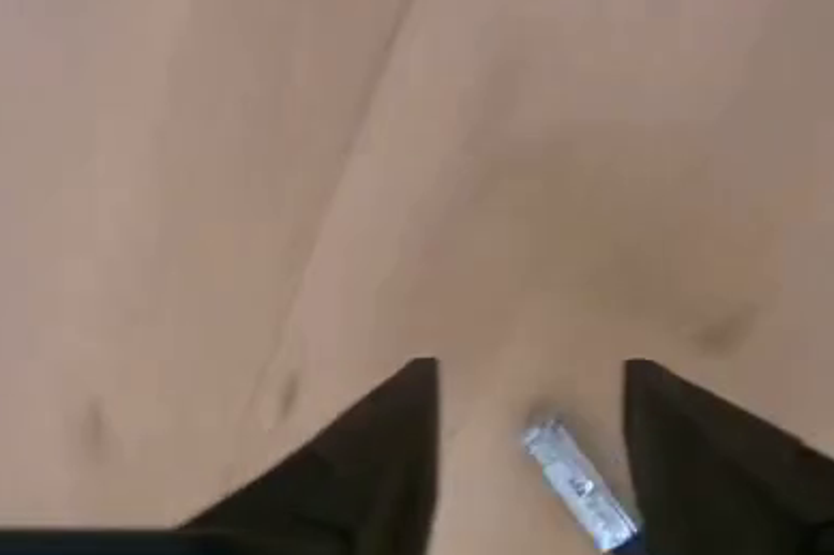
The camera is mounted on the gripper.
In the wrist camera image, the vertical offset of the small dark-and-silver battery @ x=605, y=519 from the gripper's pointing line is 50 millimetres down.
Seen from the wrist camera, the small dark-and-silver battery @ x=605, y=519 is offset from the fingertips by 18 millimetres right.
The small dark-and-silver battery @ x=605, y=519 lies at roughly 156 millimetres from the camera.
